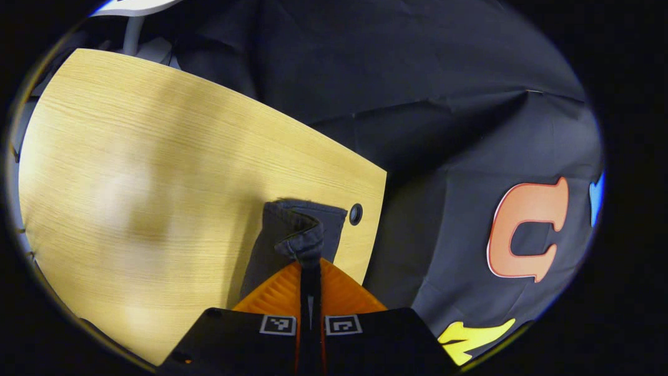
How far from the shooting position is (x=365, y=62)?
1.433 feet

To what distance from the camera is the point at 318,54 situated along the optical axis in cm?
45.6

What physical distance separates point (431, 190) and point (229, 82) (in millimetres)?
746

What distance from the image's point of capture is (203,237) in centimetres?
20.5

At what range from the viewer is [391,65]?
42.0 centimetres

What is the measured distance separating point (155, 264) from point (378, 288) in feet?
1.760

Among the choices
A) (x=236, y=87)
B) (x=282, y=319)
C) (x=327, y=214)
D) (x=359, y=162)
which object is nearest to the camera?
(x=282, y=319)

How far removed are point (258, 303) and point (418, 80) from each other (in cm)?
58.8

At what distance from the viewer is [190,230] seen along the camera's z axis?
0.192 metres

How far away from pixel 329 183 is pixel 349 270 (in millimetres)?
272

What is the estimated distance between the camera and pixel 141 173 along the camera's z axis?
14.0cm

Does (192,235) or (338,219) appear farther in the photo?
(338,219)

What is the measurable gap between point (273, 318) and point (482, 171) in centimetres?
52.2

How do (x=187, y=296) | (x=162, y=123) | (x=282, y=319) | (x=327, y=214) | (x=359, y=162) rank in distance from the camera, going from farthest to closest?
(x=359, y=162), (x=327, y=214), (x=187, y=296), (x=162, y=123), (x=282, y=319)

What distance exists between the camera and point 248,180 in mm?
249

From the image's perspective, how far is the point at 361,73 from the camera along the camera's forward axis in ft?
1.567

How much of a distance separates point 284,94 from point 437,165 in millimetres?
560

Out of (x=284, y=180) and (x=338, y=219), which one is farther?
(x=338, y=219)

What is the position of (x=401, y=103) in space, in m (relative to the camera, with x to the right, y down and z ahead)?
(0.204, -0.279, 0.518)

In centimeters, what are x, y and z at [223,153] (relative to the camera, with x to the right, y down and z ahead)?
(-13.6, -4.8, 21.8)

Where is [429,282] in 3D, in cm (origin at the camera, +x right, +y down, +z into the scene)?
(24.8, 27.1, 41.5)

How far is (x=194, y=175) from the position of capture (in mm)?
192

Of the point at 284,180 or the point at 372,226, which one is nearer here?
the point at 284,180
